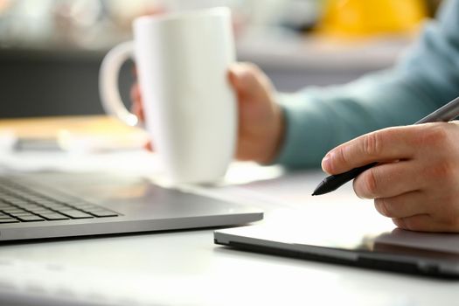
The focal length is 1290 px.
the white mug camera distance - 103 centimeters.
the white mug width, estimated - 10 centimeters.
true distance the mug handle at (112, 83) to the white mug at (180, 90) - 17 centimeters.
